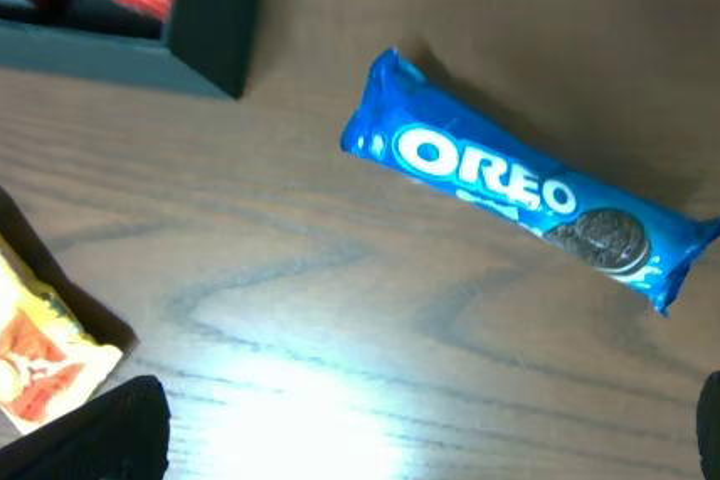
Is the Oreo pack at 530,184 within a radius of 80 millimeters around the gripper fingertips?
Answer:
nope
